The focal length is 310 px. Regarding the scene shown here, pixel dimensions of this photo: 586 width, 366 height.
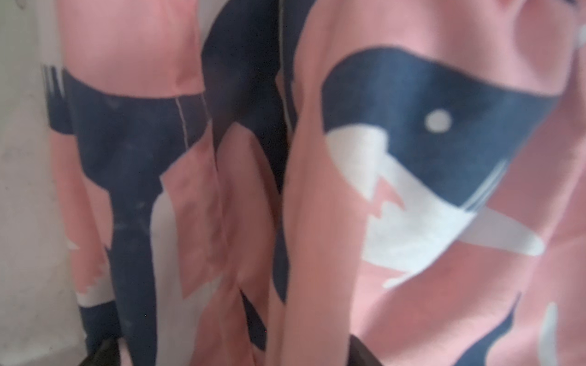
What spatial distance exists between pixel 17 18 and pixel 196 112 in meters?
0.049

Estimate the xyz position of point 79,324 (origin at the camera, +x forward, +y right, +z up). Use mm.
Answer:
(82, -64, -40)

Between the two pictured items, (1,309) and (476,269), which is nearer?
(1,309)

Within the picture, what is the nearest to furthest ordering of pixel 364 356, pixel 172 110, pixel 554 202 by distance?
1. pixel 172 110
2. pixel 364 356
3. pixel 554 202

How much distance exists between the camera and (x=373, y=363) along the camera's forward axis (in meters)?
0.088

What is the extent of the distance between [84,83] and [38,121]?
28 mm

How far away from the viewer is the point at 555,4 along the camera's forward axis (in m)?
0.074

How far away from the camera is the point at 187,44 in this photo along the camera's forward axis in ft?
0.213

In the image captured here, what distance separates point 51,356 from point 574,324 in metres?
0.191

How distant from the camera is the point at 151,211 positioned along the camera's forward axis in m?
0.066

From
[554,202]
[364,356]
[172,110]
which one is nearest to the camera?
[172,110]

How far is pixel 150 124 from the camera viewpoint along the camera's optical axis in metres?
0.062

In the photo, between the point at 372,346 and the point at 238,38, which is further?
the point at 372,346

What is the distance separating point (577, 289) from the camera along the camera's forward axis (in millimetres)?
145

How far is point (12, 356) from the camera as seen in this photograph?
0.240 ft

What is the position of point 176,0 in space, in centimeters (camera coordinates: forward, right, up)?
(6.1, -2.5, 3.6)

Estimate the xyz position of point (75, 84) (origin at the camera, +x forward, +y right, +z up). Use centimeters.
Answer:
(5.4, -4.3, 1.8)

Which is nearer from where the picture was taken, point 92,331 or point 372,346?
point 92,331

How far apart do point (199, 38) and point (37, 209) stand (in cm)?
6.0

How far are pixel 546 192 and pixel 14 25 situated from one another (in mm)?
157

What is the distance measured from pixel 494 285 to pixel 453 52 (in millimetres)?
83

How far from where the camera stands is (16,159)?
6.7 cm

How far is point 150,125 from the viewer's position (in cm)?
6.2
